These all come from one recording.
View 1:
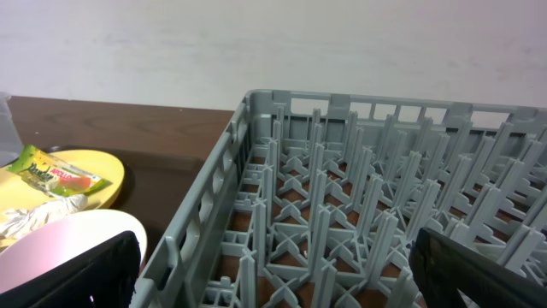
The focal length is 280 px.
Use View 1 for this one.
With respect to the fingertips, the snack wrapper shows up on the left side of the frame.
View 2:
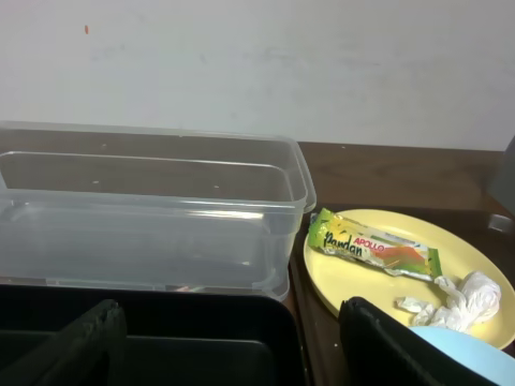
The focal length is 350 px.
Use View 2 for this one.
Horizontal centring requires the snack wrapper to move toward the left.
